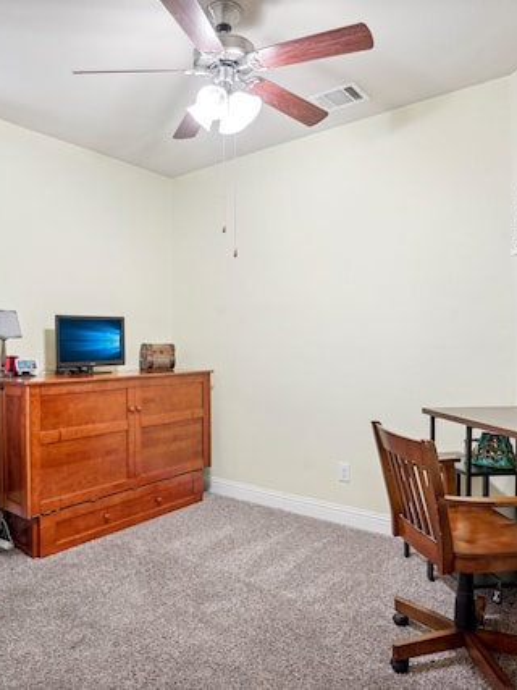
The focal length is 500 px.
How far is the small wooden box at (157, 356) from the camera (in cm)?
364.5
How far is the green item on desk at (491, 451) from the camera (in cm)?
229.9
